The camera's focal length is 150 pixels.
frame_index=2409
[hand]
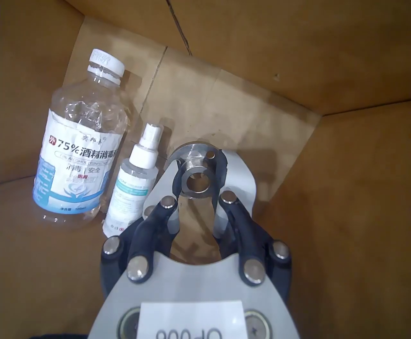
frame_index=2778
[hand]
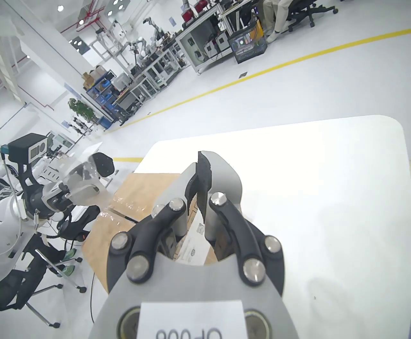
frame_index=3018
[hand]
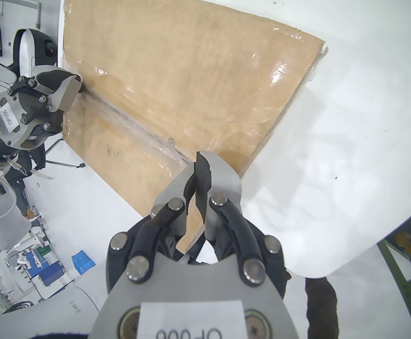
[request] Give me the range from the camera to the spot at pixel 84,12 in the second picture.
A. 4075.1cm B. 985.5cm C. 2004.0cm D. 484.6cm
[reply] D. 484.6cm
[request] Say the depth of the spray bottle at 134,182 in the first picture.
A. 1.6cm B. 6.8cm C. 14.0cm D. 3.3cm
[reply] C. 14.0cm
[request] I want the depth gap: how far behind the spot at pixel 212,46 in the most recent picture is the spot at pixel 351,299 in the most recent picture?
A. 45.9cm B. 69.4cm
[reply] B. 69.4cm
